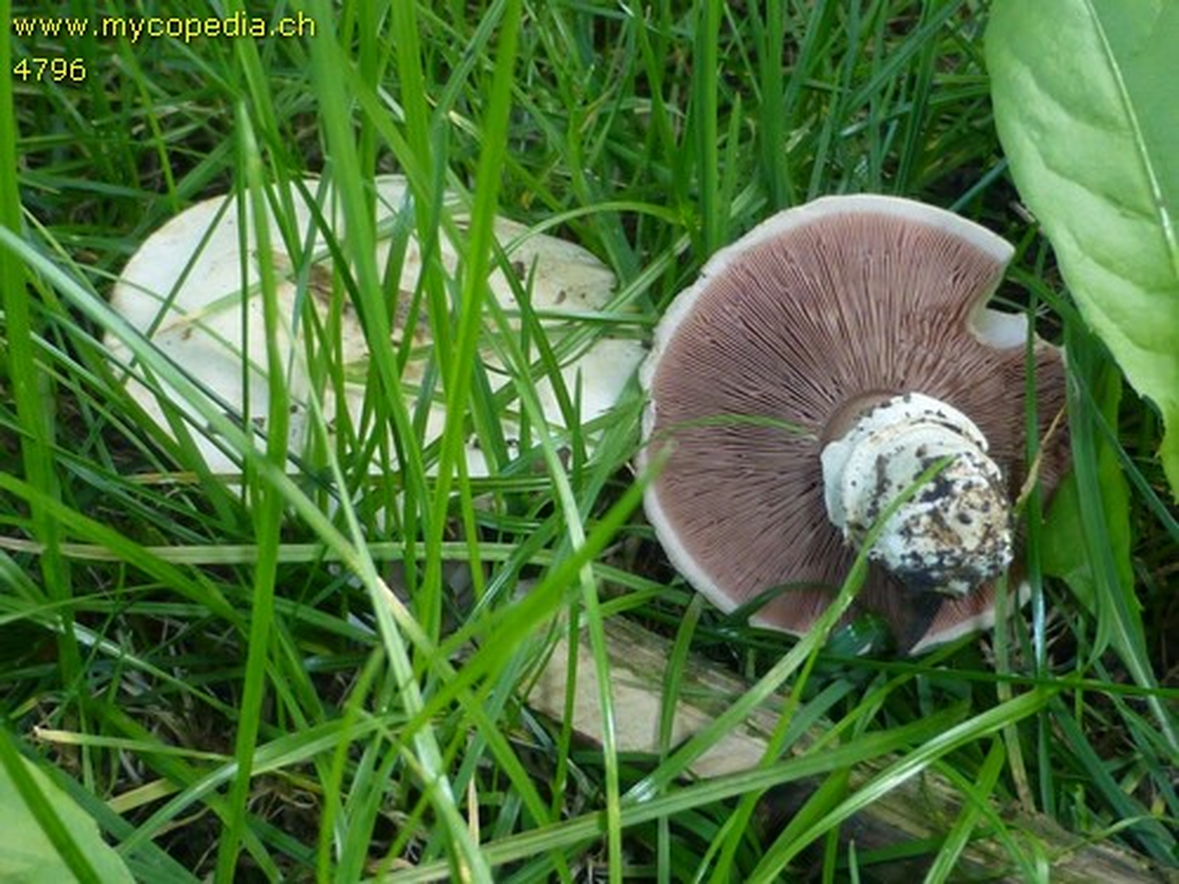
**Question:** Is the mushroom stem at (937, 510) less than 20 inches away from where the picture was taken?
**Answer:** Yes.

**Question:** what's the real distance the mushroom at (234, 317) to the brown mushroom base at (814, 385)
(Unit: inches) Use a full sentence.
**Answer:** The 3D distance between the mushroom at (234, 317) and the brown mushroom base at (814, 385) comes to 4.5 inches.

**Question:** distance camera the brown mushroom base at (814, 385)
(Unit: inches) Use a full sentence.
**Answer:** The picture puts the brown mushroom base at (814, 385) at a depth of 17.3 inches.

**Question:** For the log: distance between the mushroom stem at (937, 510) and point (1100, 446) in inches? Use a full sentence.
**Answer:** The actual distance between the mushroom stem at (937, 510) and point (1100, 446) is close to 1.4 inches.

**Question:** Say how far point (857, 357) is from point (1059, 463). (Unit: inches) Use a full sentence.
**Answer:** The segment joining point (857, 357) and point (1059, 463) has a length of 1.7 inches.

